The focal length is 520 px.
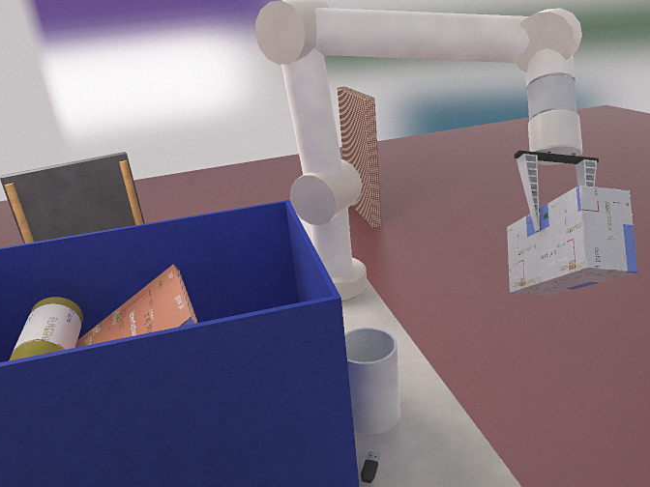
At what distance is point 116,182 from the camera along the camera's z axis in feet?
6.450

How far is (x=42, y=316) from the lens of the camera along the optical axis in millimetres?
561

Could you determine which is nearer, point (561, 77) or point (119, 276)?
point (119, 276)

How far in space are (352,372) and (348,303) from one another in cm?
29.0

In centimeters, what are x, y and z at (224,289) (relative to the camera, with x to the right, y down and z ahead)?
(-13.0, 6.0, 68.1)

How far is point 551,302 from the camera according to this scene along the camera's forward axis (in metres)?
2.294

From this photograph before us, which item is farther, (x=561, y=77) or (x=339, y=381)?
(x=561, y=77)

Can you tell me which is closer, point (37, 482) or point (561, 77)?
point (37, 482)

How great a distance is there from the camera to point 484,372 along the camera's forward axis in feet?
6.296

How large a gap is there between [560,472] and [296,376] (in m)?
1.370

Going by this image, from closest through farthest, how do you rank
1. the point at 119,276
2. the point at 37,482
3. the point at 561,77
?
the point at 37,482 → the point at 119,276 → the point at 561,77

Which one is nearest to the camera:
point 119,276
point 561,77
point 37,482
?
point 37,482

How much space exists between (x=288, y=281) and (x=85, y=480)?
33.4 cm

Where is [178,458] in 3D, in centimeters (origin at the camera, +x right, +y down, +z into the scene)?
(-12.6, 18.5, 45.2)

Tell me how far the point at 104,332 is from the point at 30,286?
0.128 meters

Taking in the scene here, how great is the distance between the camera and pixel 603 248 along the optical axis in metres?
0.572

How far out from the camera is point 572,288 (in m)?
0.678

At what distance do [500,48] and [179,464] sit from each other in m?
0.642

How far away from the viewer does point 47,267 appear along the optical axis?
2.029 ft

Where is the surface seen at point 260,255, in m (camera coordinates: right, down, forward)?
(-0.083, 0.016, 0.674)

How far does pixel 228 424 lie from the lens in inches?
17.71

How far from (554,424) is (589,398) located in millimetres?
188

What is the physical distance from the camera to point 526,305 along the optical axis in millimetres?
2292
